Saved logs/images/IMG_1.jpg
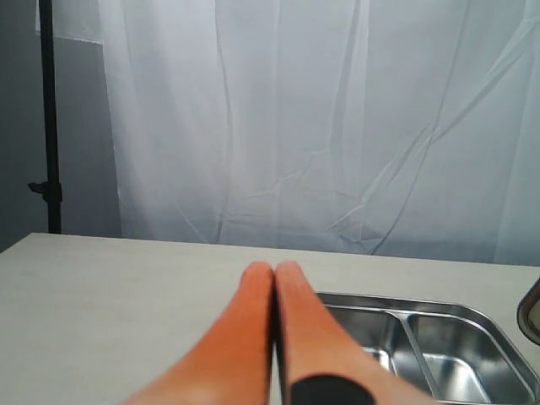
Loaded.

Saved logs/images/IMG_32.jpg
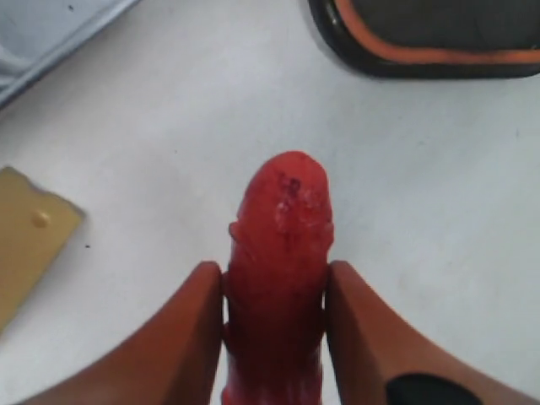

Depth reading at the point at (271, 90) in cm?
18

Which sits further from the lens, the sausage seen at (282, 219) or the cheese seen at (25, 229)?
cheese

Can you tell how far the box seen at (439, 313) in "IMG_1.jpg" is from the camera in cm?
45

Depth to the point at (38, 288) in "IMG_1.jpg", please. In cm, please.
56

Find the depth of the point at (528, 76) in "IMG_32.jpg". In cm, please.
21

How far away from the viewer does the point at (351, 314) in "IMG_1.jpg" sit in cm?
46

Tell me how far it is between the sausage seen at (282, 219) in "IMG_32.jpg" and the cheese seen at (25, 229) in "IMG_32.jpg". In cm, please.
10

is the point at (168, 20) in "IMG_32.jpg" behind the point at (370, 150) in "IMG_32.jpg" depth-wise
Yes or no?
No.

